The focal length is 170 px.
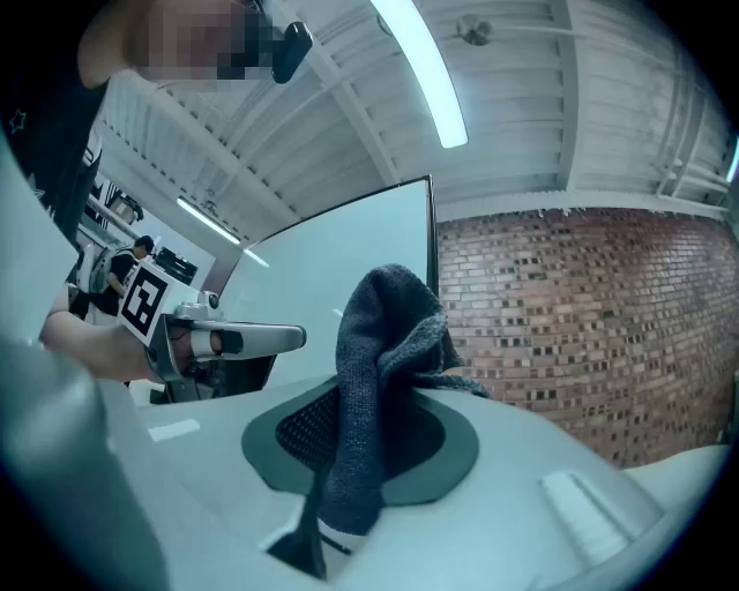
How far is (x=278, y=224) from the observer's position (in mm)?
2331

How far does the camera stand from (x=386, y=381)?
8.2 centimetres

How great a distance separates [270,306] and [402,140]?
1556 mm

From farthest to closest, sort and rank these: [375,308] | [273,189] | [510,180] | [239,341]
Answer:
[273,189] > [510,180] > [239,341] > [375,308]

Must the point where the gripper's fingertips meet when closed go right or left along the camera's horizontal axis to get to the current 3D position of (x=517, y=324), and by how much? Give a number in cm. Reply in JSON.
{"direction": "right", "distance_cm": 86.1}

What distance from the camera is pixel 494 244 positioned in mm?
1051

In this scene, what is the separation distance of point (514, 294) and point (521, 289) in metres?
0.062

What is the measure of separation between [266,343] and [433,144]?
5.622 ft

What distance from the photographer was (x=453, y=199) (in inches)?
60.66

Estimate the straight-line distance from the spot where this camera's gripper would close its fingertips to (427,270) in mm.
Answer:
237

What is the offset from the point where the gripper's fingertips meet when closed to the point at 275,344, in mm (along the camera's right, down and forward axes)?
(-72, -5, 33)

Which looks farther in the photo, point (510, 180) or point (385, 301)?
point (510, 180)

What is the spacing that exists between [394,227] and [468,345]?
0.854m

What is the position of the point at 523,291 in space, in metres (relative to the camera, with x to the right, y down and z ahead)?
(0.950, 0.006, 0.833)

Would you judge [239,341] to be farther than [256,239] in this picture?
No

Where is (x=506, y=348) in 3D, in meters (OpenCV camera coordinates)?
(0.765, 0.313, 0.768)

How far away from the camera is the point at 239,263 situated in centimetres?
86.5

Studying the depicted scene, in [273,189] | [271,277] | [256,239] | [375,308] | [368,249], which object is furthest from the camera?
[256,239]

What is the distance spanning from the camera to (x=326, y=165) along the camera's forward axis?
1.467m

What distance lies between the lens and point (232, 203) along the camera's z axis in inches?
79.09

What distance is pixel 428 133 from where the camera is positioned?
1.048 metres

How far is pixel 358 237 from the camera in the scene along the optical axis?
1.409 feet

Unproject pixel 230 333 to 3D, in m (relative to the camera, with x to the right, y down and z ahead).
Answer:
(-0.112, 0.035, 0.121)

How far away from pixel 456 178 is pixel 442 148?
321 millimetres

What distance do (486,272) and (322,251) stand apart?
1.052 meters

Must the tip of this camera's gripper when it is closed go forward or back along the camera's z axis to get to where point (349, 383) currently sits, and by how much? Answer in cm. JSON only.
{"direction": "back", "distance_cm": 2.4}

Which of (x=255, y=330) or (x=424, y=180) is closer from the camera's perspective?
(x=255, y=330)
